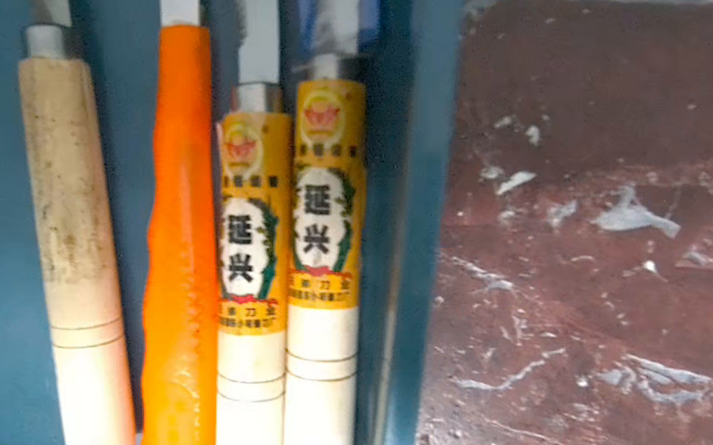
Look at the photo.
Query: Camera-to-point at (x=216, y=374) range? Use centimeters. Round it. Write numbers in words.
Result: eighteen centimetres
Query: Camera distance of the point at (x=370, y=75)? Use centimeters. Round it. Write numbers in words.
Result: seventeen centimetres
Query: distance from camera to the point at (x=520, y=279)? Use centimeters. Round it. Write numbers in words.
Result: nineteen centimetres
Query: Can you tell how far the point at (x=189, y=251) is from the camera? Use centimeters. Round it. Write numbers in words.
Result: eighteen centimetres
Query: How far apart are the point at (x=298, y=173) and the point at (x=216, y=374) in real space, point to point? Use centimeters. Round it. Write numbers in words.
Result: seven centimetres
Query: Camera-to-point at (x=459, y=348) range? Use centimeters. Round it. Write numbers in words.
Result: nineteen centimetres
